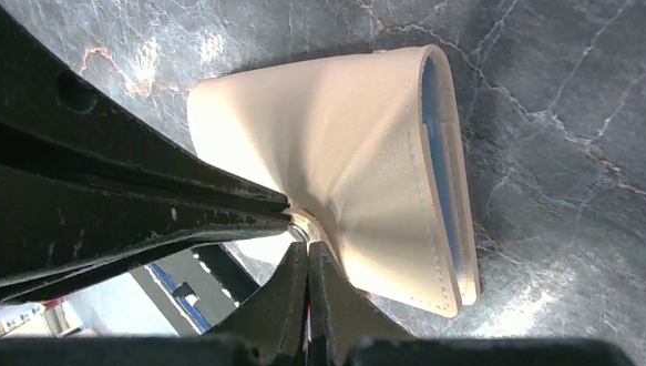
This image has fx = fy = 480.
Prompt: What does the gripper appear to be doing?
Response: It seems to be gripping the snap tab of a folded wallet-like item, perhaps to open or close it.

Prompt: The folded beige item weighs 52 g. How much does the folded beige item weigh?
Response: The folded beige item weighs 52 g.

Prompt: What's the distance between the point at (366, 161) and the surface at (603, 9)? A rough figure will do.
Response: 6 cm.

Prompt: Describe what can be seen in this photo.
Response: A pale beige folded item with stitched edges, like a wallet or pouch, rests on a dark grey marbled surface. Black gripper fingers come in from the left and bottom and meet at a small tab with a metal snap on the item. Past the edge of the surface at the lower left, some dark, white and blue things are partly visible.

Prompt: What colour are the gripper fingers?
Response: Black

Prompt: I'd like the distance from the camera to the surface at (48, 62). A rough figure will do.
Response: 8 cm.

